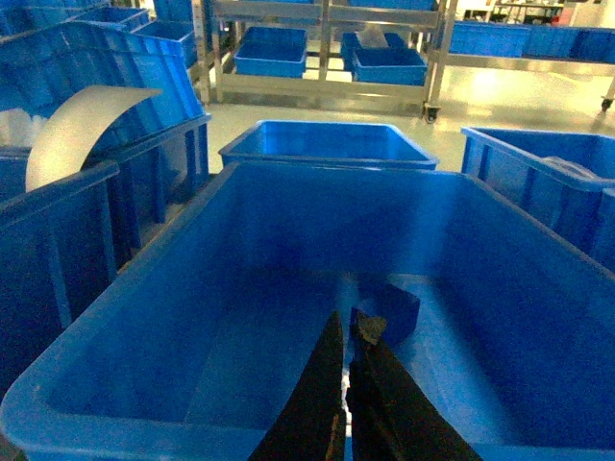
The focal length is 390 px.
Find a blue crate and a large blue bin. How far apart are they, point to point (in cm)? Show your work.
Blue crate: at (356, 144), depth ≈ 93.9 cm
Large blue bin: at (513, 160), depth ≈ 69.5 cm
Difference in the image plane ≈ 27.2 cm
Depth difference = 93.9 − 69.5 = 24.4 cm
Total distance = √(difference in the image plane² + depth difference²) = √(27.2² + 24.4²) = 36.5 cm
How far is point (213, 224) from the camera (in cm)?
39.0
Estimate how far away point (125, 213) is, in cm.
54.5
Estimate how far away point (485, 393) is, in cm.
36.8
